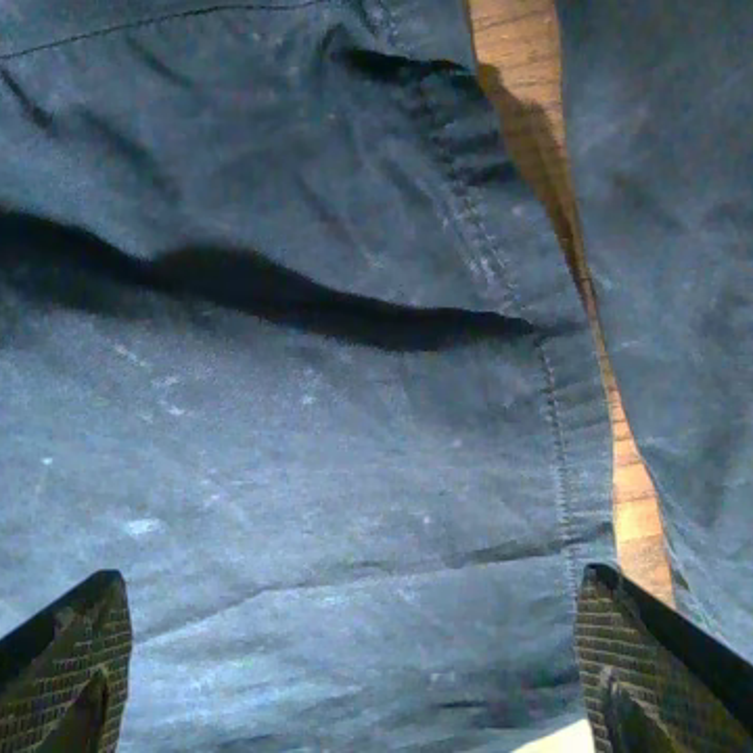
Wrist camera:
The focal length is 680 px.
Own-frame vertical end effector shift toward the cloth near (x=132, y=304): Up
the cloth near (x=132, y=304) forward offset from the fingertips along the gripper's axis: 6.7 centimeters
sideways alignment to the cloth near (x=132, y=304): 4.6 centimeters left
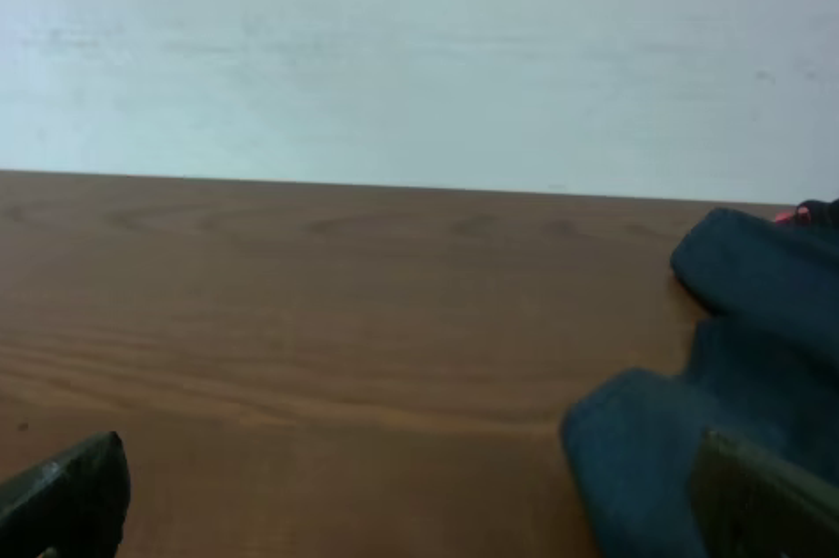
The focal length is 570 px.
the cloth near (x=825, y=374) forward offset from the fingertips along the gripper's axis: 18.2 centimeters
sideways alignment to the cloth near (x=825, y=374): 22.5 centimeters right
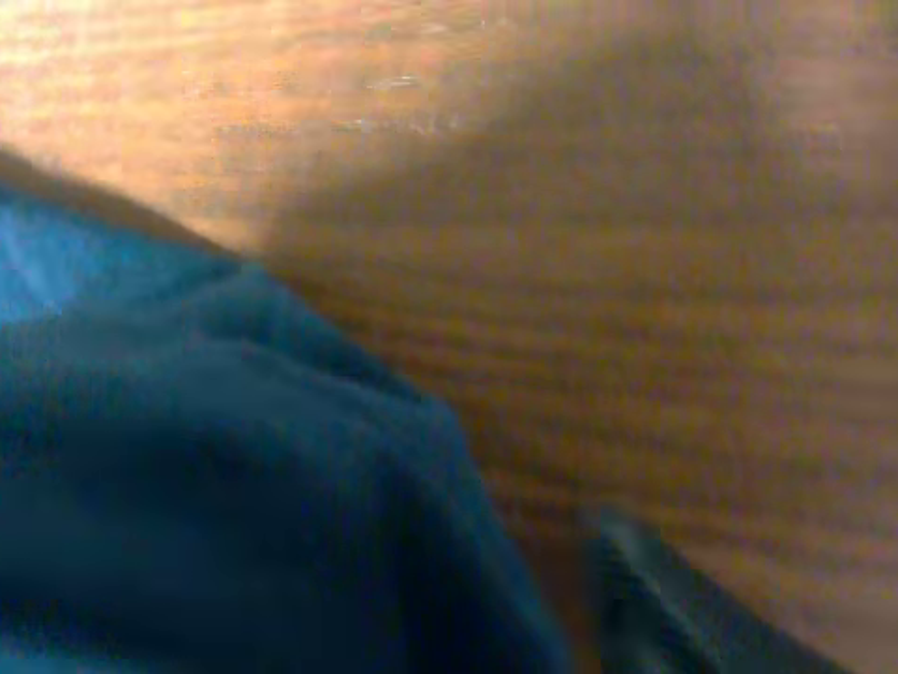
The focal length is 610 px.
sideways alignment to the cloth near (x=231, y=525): 2.6 centimeters left
